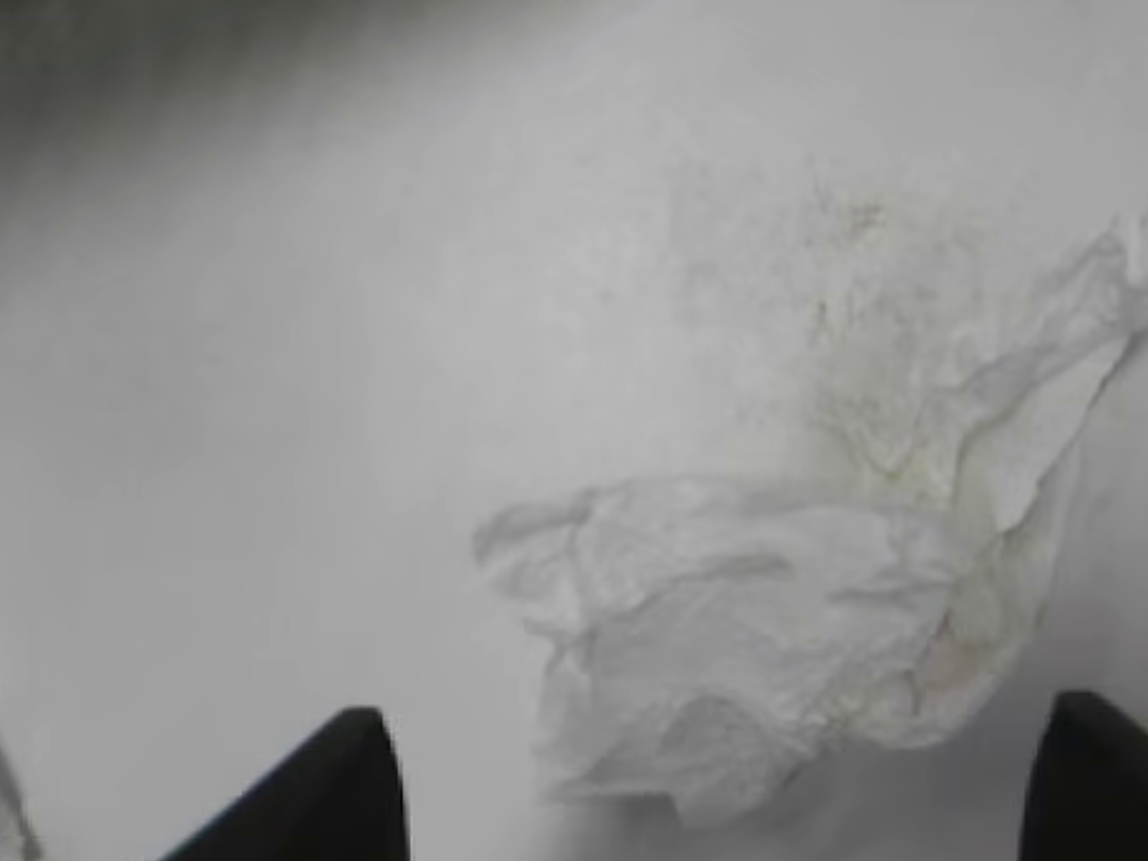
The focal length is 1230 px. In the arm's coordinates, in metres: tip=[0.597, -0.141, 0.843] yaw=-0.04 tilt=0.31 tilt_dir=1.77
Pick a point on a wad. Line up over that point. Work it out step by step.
Wad: at (801, 607)
Where the gripper would land: (740, 674)
Error right in the image ≈ 0.009 m
Error up in the image ≈ 0.008 m
Image right, in the arm's axes = (cos(yaw), sin(yaw)) = (cos(-0.04), sin(-0.04)) = (0.999, -0.040)
Image up, in the arm's axes = (-sin(yaw), cos(yaw)) = (0.040, 0.999)
Move = error right × image right + error up × image up = 0.009 × (0.999, -0.040) + 0.008 × (0.040, 0.999) = (0.009, 0.008) m
Goal = tip + move = (0.597, -0.141) + (0.009, 0.008) = (0.606, -0.133) m
Length of the move = √(0.009² + 0.008²) = 0.012 m
Lined up before the move (within 0.02 m)? 0.012 < 0.02, so yes
